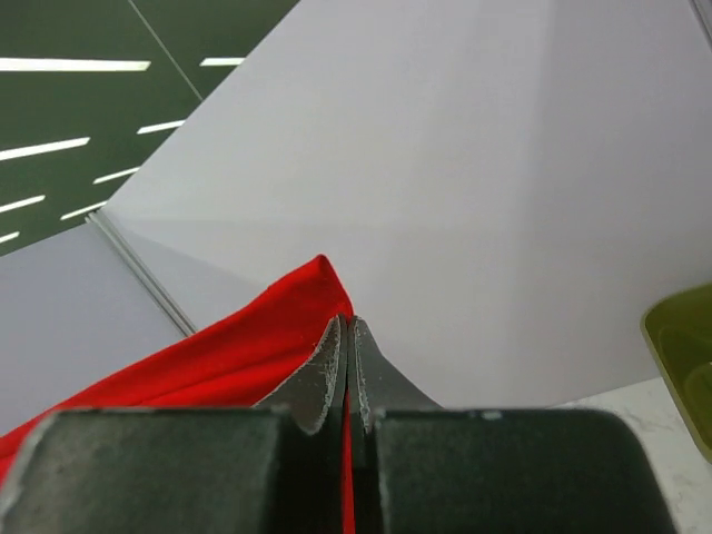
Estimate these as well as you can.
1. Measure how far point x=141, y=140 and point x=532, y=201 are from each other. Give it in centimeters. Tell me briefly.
The real-world distance between point x=141, y=140 and point x=532, y=201 is approximately 326.0 cm.
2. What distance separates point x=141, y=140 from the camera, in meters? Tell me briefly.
Point x=141, y=140 appears at a camera distance of 3.255 m.
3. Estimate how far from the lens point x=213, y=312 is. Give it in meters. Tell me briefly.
From the viewpoint of this photo, point x=213, y=312 is 1.095 m away.
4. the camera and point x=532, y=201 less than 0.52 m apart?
No.
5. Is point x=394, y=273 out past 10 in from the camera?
Yes.
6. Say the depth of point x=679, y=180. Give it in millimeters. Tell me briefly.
Point x=679, y=180 lies at roughly 669 mm from the camera.
